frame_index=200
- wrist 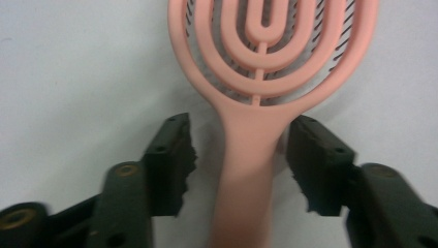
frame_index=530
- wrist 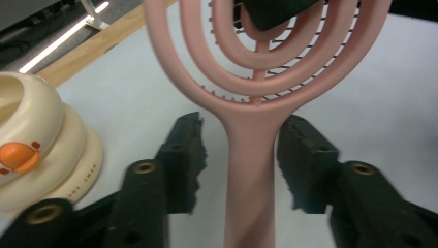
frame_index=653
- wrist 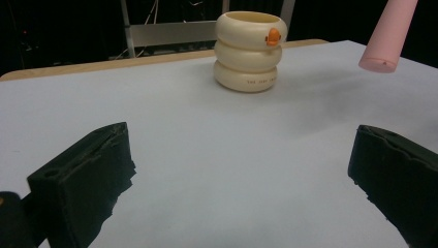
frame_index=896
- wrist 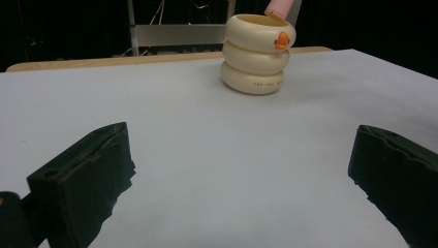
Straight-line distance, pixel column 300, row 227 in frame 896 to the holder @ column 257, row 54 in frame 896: 22 centimetres.
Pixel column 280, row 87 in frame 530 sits 8 centimetres from the camera.
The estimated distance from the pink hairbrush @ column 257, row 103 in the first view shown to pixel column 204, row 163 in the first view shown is 5 centimetres.
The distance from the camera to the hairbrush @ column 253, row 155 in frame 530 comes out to 10 centimetres.
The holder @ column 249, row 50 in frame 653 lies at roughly 30 centimetres from the camera.
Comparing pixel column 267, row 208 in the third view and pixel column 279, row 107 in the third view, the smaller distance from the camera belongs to pixel column 267, row 208 in the third view.
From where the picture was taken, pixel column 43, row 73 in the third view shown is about 40 centimetres away.
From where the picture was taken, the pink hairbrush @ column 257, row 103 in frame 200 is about 9 centimetres away.
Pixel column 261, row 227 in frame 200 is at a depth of 9 centimetres.
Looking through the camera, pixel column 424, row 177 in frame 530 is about 20 centimetres away.
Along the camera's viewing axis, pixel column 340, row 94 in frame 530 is 26 centimetres out.
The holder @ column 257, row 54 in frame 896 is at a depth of 31 centimetres.
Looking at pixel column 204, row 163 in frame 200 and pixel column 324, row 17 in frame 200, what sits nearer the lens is pixel column 324, row 17 in frame 200.
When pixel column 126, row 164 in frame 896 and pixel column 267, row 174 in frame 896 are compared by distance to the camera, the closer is pixel column 126, row 164 in frame 896.
